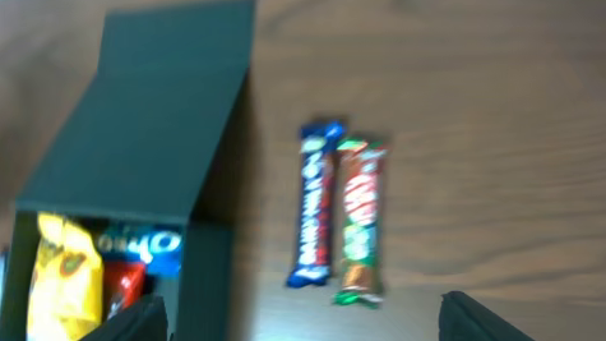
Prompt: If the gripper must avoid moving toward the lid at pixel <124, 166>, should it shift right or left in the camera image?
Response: right

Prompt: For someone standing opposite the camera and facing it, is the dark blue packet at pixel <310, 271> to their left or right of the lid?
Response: left

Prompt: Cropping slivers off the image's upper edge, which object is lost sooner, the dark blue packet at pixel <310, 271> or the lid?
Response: the lid

